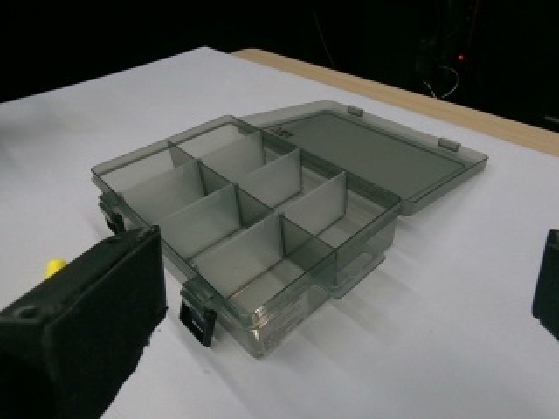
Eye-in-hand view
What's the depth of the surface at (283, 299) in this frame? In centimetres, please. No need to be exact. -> Approximately 19 cm.
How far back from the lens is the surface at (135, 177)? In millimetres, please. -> Approximately 324 mm.
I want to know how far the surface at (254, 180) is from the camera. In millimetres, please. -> Approximately 283 mm.
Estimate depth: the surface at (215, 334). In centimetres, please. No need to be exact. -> Approximately 22 cm.
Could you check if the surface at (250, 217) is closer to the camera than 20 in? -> Yes.
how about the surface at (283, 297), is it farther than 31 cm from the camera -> No.
